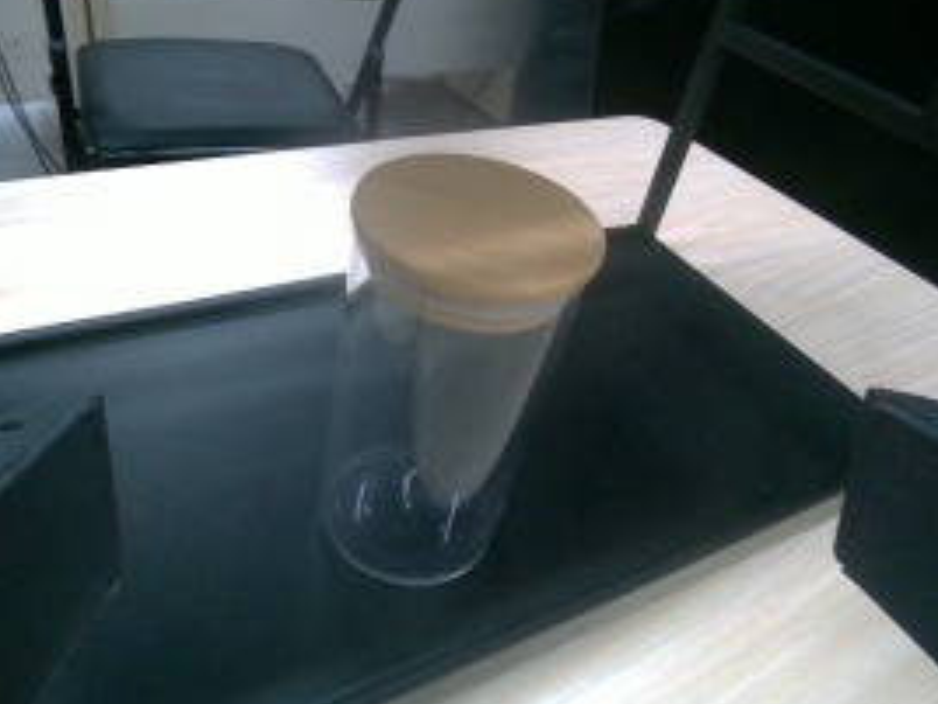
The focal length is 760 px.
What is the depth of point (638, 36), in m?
1.243
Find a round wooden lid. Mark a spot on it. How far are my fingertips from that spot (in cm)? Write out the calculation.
Where the fingertips would meet: pixel (467, 418), depth ≈ 11.4 cm
Round wooden lid: pixel (481, 239), depth ≈ 19.1 cm
Ahead = object depth - fingertip depth = 19.1 - 11.4 = 7.7 cm
Right of the fingertips ≈ 1.0 cm
Down from the fingertips ≈ -4.0 cm
Straight-line distance = √(ahead² + right² + down²) = √(7.7² + 1.0² + (-4.0)²) = 8.7 cm
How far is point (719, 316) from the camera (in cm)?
41.1
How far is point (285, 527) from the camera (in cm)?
26.8
